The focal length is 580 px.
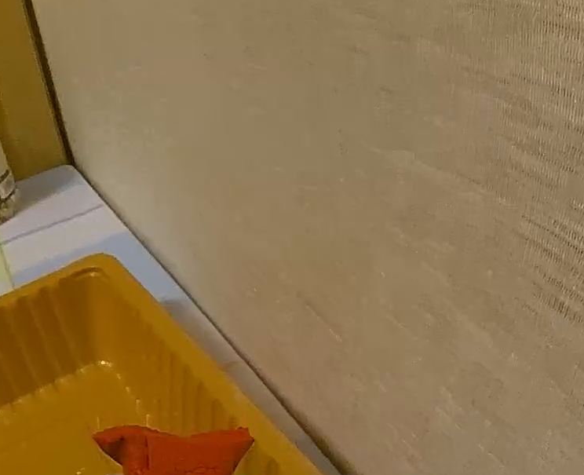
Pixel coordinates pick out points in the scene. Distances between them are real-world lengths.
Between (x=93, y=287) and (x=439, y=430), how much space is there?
0.250 meters

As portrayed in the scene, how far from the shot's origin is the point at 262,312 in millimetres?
331

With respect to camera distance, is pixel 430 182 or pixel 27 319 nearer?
pixel 430 182

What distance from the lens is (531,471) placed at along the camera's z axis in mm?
168

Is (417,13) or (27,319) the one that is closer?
(417,13)

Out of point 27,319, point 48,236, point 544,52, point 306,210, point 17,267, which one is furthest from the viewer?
point 48,236

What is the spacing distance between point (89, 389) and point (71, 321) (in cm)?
4.7

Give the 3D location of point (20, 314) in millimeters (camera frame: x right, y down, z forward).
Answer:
(-174, 46, 348)

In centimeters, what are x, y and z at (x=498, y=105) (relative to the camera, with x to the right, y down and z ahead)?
(5.4, -3.5, 14.3)

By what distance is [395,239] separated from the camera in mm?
202

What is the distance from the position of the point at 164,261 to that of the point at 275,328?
194 millimetres

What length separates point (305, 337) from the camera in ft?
0.953

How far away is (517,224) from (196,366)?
0.600 feet

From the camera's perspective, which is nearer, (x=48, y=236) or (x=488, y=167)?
(x=488, y=167)

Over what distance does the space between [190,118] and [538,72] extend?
22.9 centimetres

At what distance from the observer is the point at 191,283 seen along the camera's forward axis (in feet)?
1.426

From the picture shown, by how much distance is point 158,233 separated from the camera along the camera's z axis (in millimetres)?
468

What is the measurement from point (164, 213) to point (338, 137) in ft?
0.832

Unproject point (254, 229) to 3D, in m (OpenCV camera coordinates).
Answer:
(-0.019, -0.004, 0.301)

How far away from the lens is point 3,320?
1.124 feet

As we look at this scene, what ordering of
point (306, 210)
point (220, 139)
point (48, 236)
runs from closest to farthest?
point (306, 210) → point (220, 139) → point (48, 236)

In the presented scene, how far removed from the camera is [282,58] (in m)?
0.223

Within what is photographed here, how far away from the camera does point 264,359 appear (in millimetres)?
350
